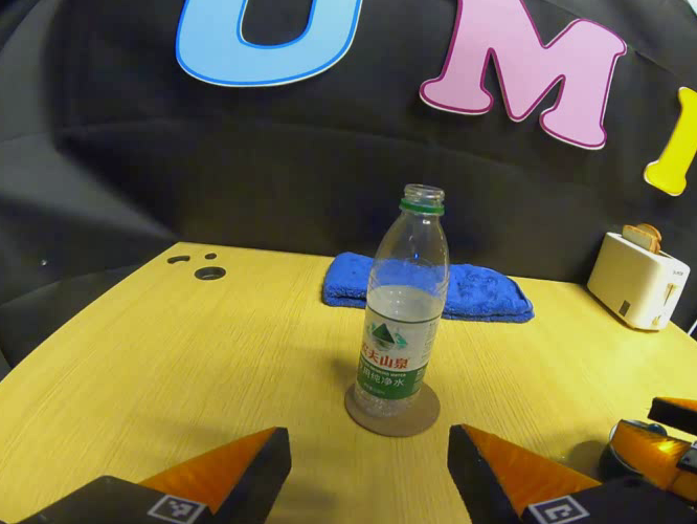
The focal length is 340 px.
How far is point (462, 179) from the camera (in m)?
0.522
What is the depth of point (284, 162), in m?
0.488
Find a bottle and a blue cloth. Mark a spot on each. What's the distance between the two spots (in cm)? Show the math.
Bottle: pixel (407, 278), depth ≈ 23.7 cm
Blue cloth: pixel (486, 299), depth ≈ 52.7 cm
Offset across the image ≈ 15.5 cm
Depth offset = 52.7 - 23.7 = 29.0 cm
Straight-line distance = √(offset across the image² + depth offset²) = √(15.5² + 29.0²) = 32.9 cm
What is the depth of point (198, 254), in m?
0.562
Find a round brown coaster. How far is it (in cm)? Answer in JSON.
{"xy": [402, 424], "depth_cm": 29.3}
